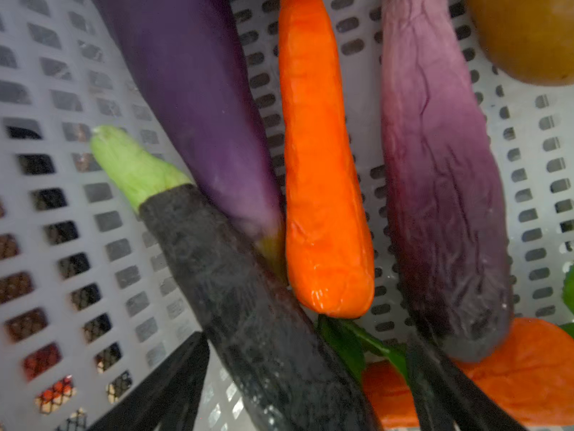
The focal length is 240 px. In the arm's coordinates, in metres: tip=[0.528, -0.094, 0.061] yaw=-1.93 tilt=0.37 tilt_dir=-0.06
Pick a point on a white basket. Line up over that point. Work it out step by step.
White basket: at (32, 187)
Spot straight below the gripper: (303, 345)
Error right in the image ≈ -0.078 m
Error up in the image ≈ 0.058 m
Image right, in the arm's axes = (cos(yaw), sin(yaw)) = (cos(-1.93), sin(-1.93)) = (-0.352, -0.936)
Image up, in the arm's axes = (-sin(yaw), cos(yaw)) = (0.936, -0.352)
Move = error right × image right + error up × image up = -0.078 × (-0.352, -0.936) + 0.058 × (0.936, -0.352) = (0.082, 0.053) m
Goal = tip + move = (0.528, -0.094) + (0.082, 0.053) = (0.610, -0.041) m
Distance to move = √(0.082² + 0.053²) = 0.098 m
Lined up before the move (within 0.02 m)? 0.098 ≥ 0.02, so no
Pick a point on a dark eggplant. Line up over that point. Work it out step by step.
Dark eggplant: at (256, 317)
Spot straight below the gripper: (303, 345)
Error right in the image ≈ -0.014 m
Error up in the image ≈ 0.017 m
Image right, in the arm's axes = (cos(yaw), sin(yaw)) = (cos(-1.93), sin(-1.93)) = (-0.352, -0.936)
Image up, in the arm's axes = (-sin(yaw), cos(yaw)) = (0.936, -0.352)
Move = error right × image right + error up × image up = -0.014 × (-0.352, -0.936) + 0.017 × (0.936, -0.352) = (0.021, 0.007) m
Goal = tip + move = (0.528, -0.094) + (0.021, 0.007) = (0.549, -0.087) m
Distance to move = √(0.021² + 0.007²) = 0.022 m
Lined up before the move (within 0.02 m)? 0.022 ≥ 0.02, so no
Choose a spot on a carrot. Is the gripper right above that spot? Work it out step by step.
Carrot: at (323, 187)
Spot straight below the gripper: (303, 345)
Error right in the image ≈ 0.007 m
Error up in the image ≈ 0.057 m
Image right, in the arm's axes = (cos(yaw), sin(yaw)) = (cos(-1.93), sin(-1.93)) = (-0.352, -0.936)
Image up, in the arm's axes = (-sin(yaw), cos(yaw)) = (0.936, -0.352)
Move = error right × image right + error up × image up = 0.007 × (-0.352, -0.936) + 0.057 × (0.936, -0.352) = (0.051, -0.027) m
Goal = tip + move = (0.528, -0.094) + (0.051, -0.027) = (0.579, -0.121) m
Distance to move = √(0.051² + (-0.027)²) = 0.058 m
Lined up (within 0.02 m)? 0.058 ≥ 0.02, so no
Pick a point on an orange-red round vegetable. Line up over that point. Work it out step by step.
Orange-red round vegetable: at (539, 369)
Spot straight below the gripper: (303, 345)
Error right in the image ≈ 0.092 m
Error up in the image ≈ -0.008 m
Image right, in the arm's axes = (cos(yaw), sin(yaw)) = (cos(-1.93), sin(-1.93)) = (-0.352, -0.936)
Image up, in the arm's axes = (-sin(yaw), cos(yaw)) = (0.936, -0.352)
Move = error right × image right + error up × image up = 0.092 × (-0.352, -0.936) + (-0.008) × (0.936, -0.352) = (-0.040, -0.083) m
Goal = tip + move = (0.528, -0.094) + (-0.040, -0.083) = (0.488, -0.177) m
Distance to move = √((-0.040)² + (-0.083)²) = 0.092 m
Lined up before the move (within 0.02 m)? 0.092 ≥ 0.02, so no
